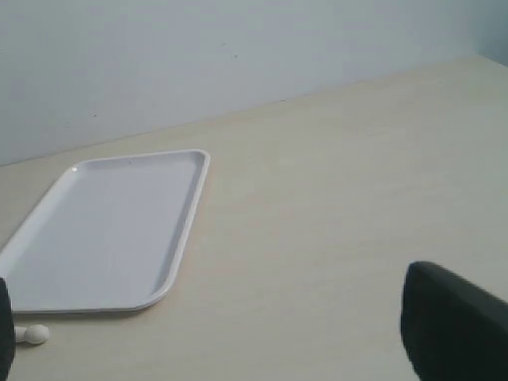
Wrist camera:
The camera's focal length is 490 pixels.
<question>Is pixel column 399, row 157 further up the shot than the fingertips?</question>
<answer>yes</answer>
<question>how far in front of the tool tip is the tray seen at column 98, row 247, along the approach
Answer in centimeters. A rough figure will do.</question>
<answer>33 cm</answer>
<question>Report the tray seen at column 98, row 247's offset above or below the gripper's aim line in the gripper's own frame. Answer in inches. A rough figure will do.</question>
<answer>7 in down</answer>
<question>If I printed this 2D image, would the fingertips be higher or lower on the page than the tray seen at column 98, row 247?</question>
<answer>lower</answer>
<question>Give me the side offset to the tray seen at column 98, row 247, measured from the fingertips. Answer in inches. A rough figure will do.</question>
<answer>4 in to the left</answer>
